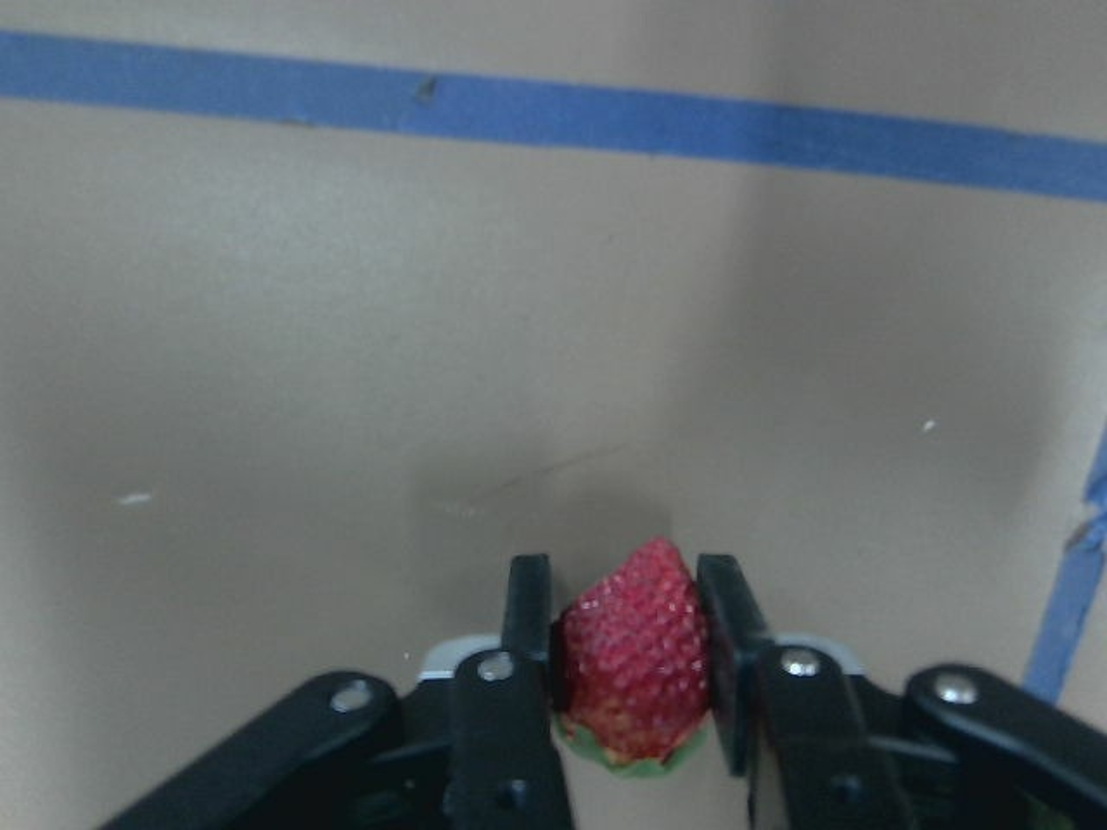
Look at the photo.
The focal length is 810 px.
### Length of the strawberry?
~3.3 centimeters

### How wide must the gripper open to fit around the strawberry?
~2.4 centimeters

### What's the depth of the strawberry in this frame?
~13.2 centimeters

